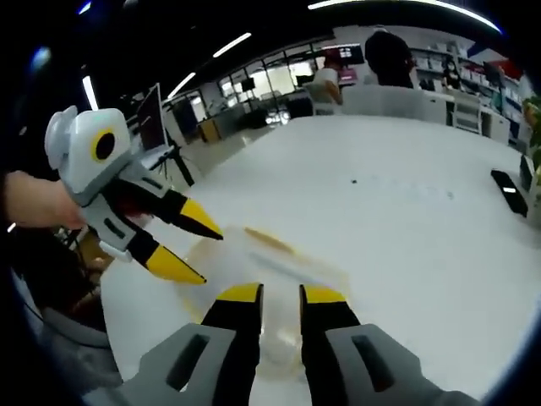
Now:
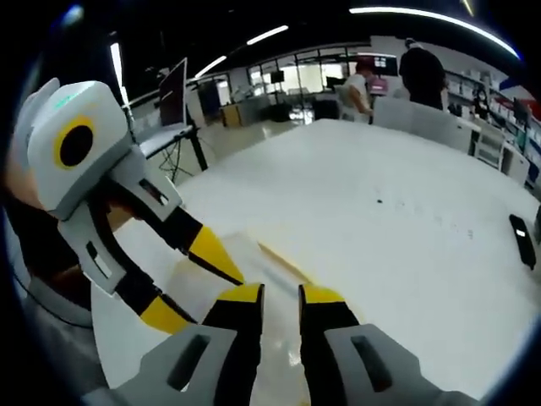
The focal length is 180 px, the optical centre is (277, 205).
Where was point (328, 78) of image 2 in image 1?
[298, 77]
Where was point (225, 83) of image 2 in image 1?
[198, 99]
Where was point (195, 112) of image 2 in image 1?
[174, 133]
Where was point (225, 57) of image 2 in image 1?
[194, 73]
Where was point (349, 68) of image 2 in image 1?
[317, 63]
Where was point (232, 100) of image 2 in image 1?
[207, 115]
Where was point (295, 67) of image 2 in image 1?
[264, 72]
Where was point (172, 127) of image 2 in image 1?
[155, 150]
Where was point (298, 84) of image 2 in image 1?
[270, 88]
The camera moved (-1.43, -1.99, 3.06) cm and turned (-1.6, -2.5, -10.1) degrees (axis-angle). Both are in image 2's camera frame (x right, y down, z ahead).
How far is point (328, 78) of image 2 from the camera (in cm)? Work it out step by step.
In image 1: (298, 77)
Lens distortion: too large to triangulate
Depth by eye ≈ 387.3 cm
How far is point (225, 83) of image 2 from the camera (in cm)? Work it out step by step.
In image 1: (198, 99)
Lens distortion: too large to triangulate
Depth by eye ≈ 452.0 cm
